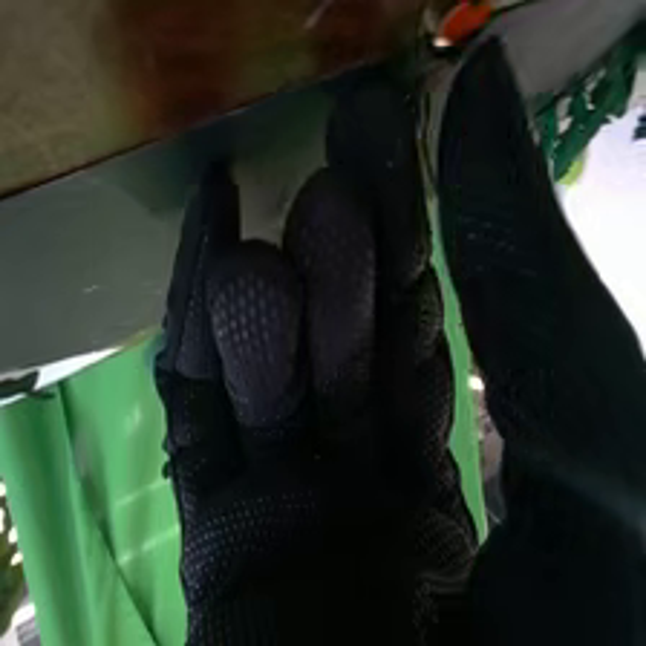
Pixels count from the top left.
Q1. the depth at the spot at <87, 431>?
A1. ~1.25 meters

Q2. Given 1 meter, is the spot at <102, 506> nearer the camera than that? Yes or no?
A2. no

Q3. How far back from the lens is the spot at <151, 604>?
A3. ~1.31 meters

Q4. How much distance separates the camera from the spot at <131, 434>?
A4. ~1.29 meters

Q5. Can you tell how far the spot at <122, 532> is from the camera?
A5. ~1.28 meters

